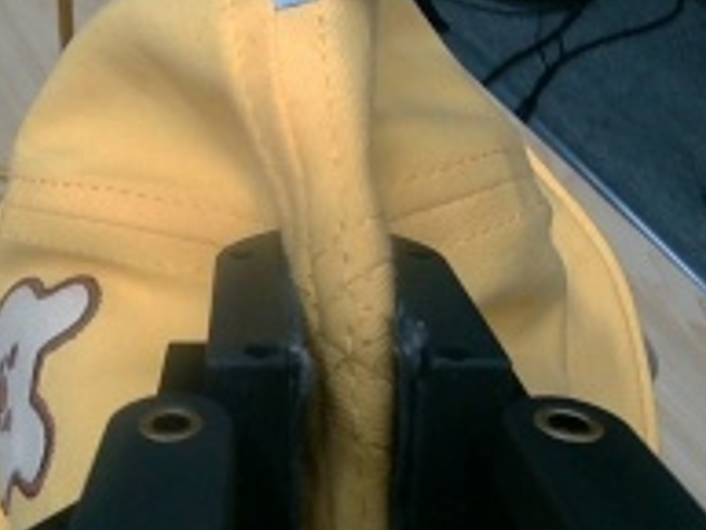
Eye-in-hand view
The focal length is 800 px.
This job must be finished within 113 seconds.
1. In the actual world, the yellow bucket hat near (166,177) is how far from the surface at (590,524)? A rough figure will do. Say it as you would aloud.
Nine centimetres.
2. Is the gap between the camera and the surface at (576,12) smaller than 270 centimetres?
Yes.
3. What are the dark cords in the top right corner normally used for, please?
Carrying power or signals
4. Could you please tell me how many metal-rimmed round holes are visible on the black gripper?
There are two metal-rimmed round holes visible on the black gripper.
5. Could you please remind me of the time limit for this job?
The time limit for this job is 113 seconds.
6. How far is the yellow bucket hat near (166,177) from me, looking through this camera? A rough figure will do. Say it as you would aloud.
Thirteen centimetres.
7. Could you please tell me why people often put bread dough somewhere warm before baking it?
Warmth helps the yeast work faster so that the dough rises.
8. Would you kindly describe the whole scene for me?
A black gripper is holding a fold of stitched yellow fabric. A white shape with a brown outline decorates the fabric on the left. Behind it are a pale wood-look surface and, at the top right, a dark bluish floor with black cords.
